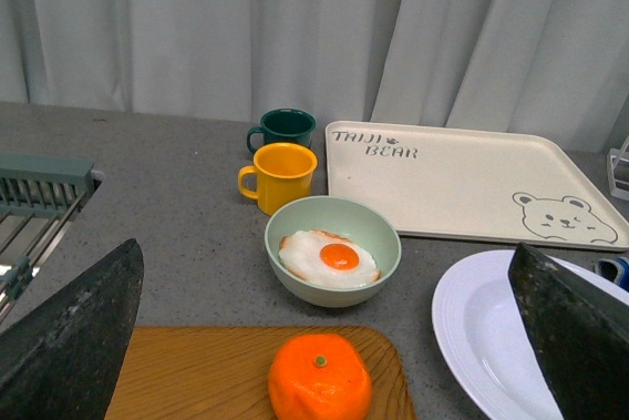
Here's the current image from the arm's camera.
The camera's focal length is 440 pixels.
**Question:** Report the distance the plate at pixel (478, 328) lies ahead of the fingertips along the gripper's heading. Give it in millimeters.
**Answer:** 204

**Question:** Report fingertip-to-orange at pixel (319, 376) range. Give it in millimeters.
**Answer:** 230

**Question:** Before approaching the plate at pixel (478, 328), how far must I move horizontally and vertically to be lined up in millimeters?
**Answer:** right 173 and down 262

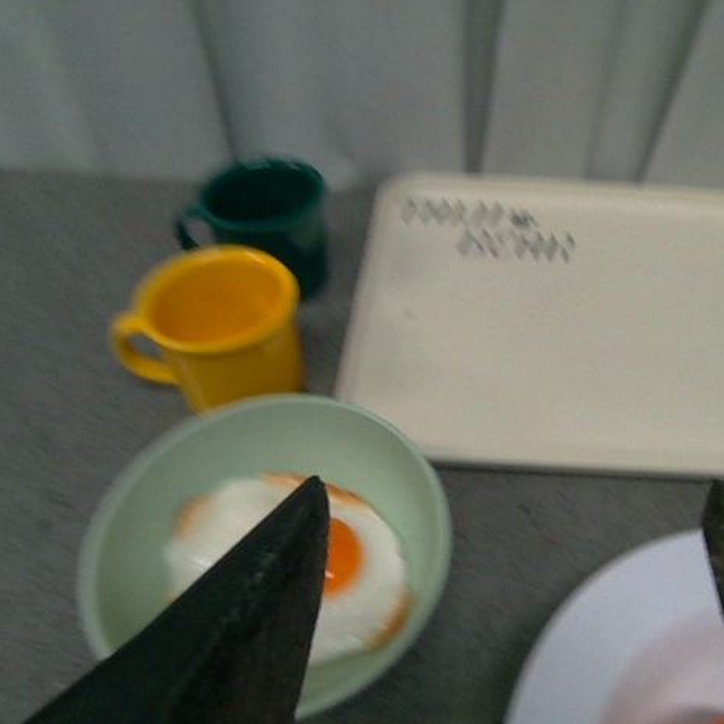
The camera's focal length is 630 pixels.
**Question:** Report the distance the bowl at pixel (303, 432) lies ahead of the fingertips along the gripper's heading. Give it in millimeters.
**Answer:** 159

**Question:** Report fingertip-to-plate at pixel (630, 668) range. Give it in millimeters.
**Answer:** 180

